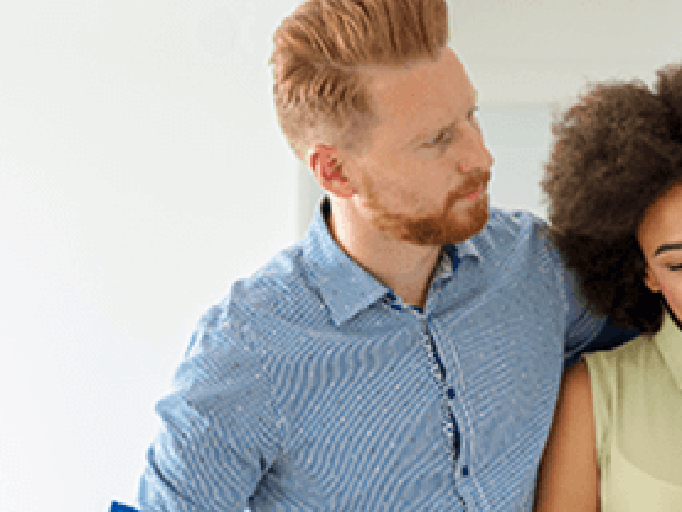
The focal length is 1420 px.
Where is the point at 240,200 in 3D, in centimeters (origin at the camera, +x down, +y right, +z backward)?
(-15, -27, -396)

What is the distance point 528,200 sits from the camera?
12.2 ft

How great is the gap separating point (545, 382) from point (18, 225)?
270 cm

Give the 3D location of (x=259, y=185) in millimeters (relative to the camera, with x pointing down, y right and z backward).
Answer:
(-193, -220, -3952)

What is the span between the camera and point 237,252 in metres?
3.95

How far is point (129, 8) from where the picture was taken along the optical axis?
4.00 meters

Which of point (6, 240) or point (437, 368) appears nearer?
point (437, 368)

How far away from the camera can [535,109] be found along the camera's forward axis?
12.1ft

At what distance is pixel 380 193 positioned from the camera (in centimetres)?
159

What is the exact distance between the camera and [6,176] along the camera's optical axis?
406cm

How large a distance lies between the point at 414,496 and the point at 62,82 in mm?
2681

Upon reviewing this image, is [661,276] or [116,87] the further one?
[116,87]

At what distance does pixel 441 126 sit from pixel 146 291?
98.5 inches

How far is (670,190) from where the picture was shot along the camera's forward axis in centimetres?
150

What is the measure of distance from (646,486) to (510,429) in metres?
0.17

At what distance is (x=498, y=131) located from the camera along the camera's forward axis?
3.71 m

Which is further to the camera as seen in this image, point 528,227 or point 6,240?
point 6,240

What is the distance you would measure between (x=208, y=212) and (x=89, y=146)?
0.38m

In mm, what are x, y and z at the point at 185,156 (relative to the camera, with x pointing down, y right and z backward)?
(-274, -423, -3974)

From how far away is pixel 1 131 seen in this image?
13.3ft

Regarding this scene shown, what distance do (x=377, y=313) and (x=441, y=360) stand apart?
0.30 ft
